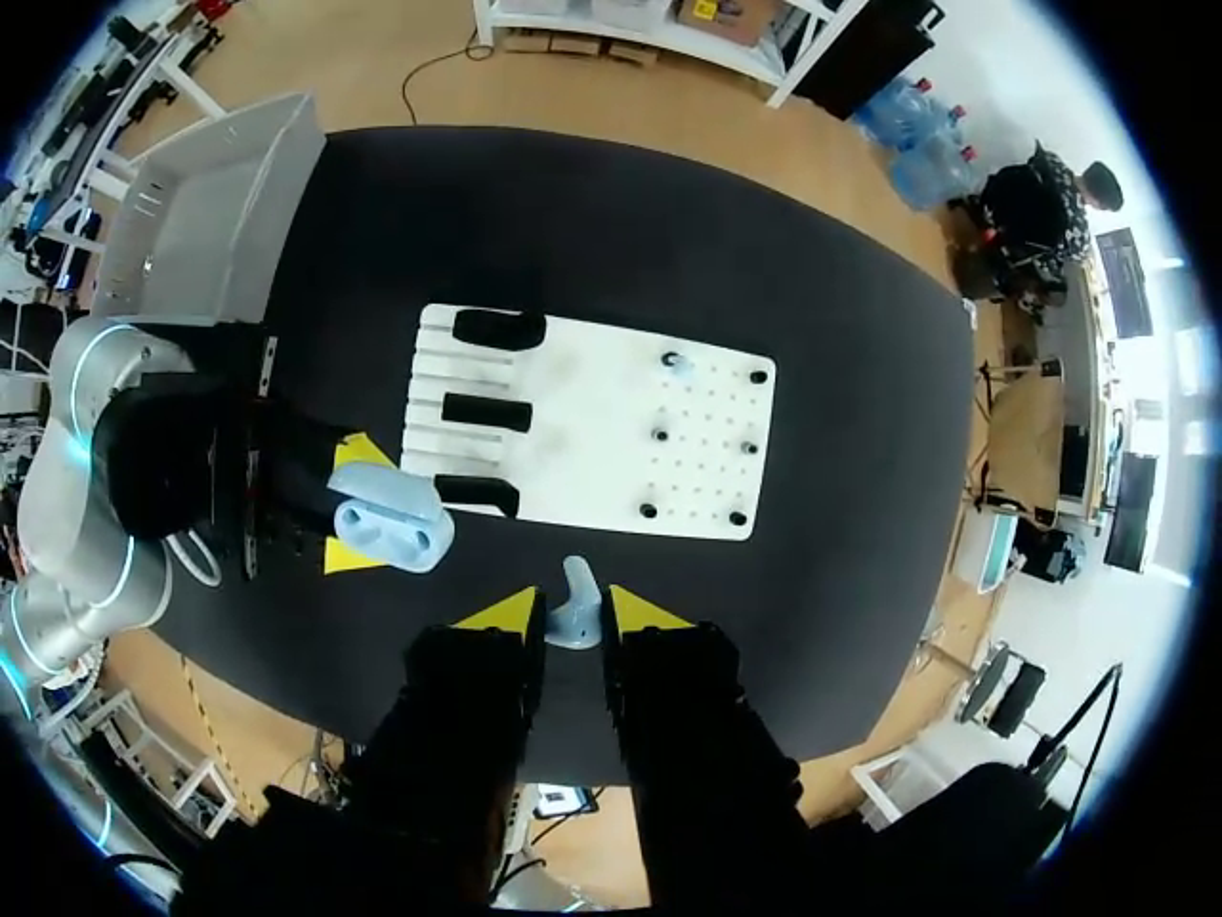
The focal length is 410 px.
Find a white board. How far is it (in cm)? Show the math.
Position in the image: (634, 434)
Endpoints: (573, 525), (601, 326)
Span in the image = √((601 − 573)² + (525 − 326)²) = 201 px
Actual span ≈ 15.6 cm
Depth = focal length × actual span / span in the image = 410 × 15.6 / 201 = 31.8 cm
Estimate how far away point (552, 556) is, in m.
0.32
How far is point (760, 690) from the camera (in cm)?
35.2
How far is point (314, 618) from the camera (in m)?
0.30
